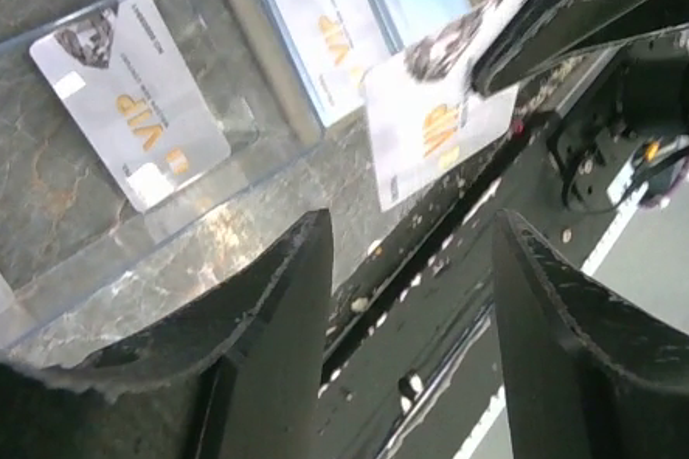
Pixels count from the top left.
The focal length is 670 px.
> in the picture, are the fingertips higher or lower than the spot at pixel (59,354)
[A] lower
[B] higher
B
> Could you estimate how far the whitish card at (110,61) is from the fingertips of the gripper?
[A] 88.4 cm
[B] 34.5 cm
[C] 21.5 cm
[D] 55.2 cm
C
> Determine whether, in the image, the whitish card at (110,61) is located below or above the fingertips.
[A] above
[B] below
A
